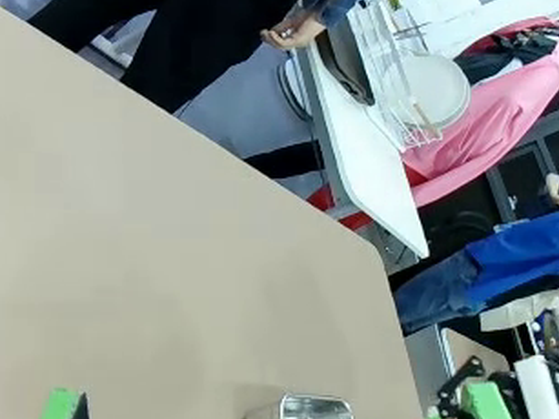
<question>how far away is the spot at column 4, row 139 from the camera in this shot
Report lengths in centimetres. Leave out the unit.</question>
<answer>51.0</answer>
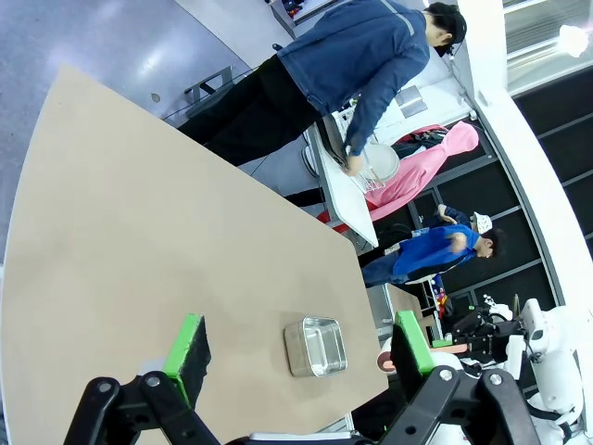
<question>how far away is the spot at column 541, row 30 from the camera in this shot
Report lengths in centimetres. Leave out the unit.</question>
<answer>267.2</answer>
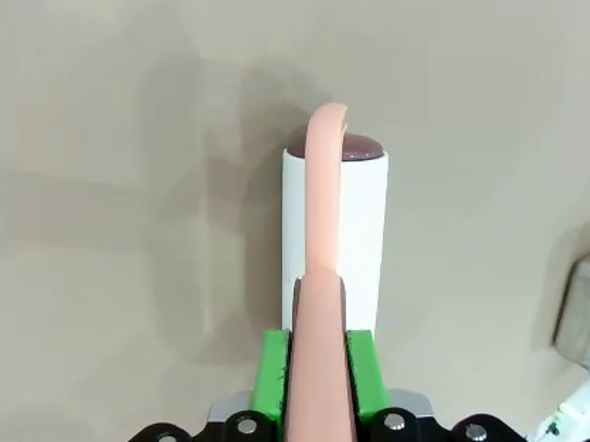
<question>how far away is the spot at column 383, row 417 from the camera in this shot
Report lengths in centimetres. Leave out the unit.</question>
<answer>10.4</answer>
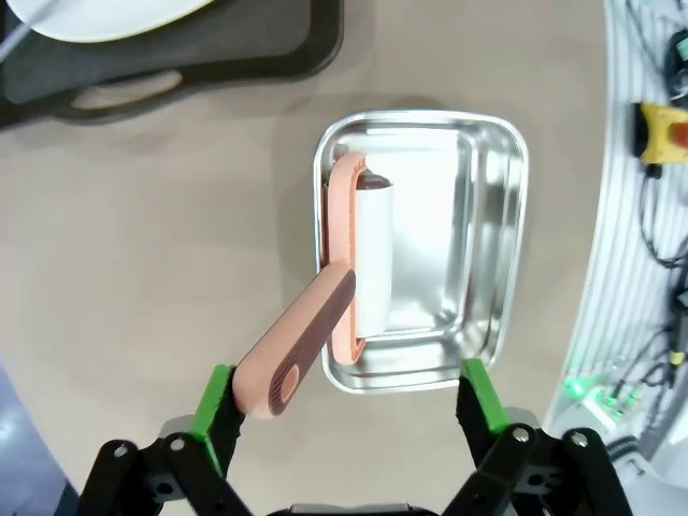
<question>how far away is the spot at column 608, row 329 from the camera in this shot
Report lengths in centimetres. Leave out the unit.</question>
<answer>52.7</answer>
